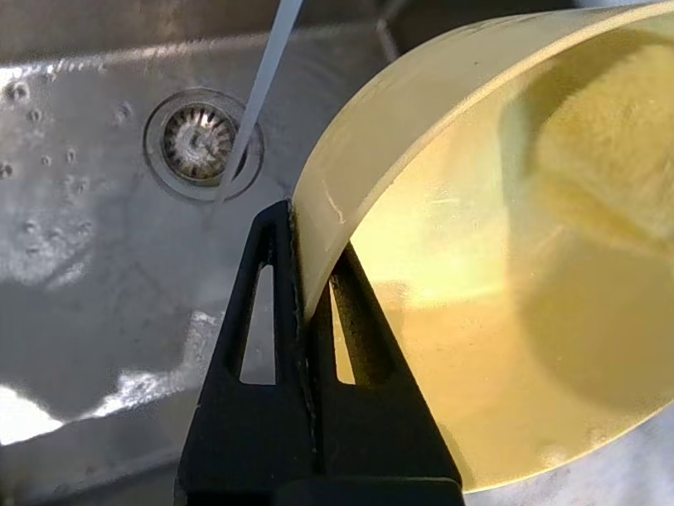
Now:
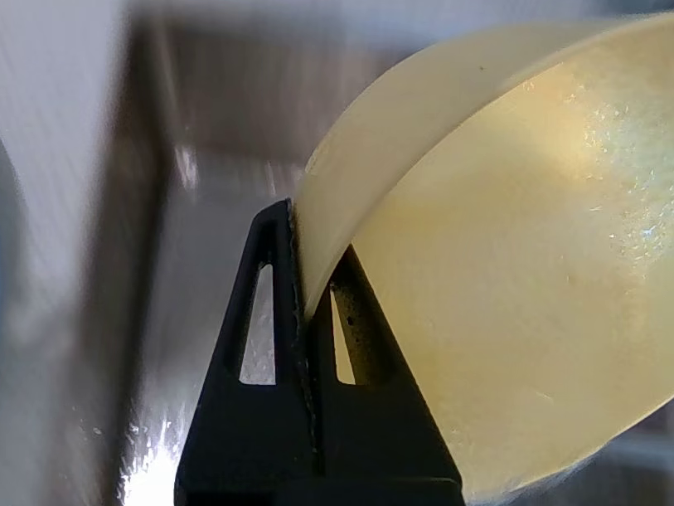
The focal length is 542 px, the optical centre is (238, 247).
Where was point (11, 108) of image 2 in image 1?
out of view
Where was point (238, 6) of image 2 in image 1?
out of view
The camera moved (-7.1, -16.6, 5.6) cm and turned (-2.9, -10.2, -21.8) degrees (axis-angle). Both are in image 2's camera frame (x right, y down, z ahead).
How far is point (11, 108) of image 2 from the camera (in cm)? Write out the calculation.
Same point in image 1: out of view, so can't triangulate
Estimated depth ≈ 25.1 cm
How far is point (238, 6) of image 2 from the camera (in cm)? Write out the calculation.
Same point in image 1: out of view, so can't triangulate
Estimated depth ≈ 28.8 cm
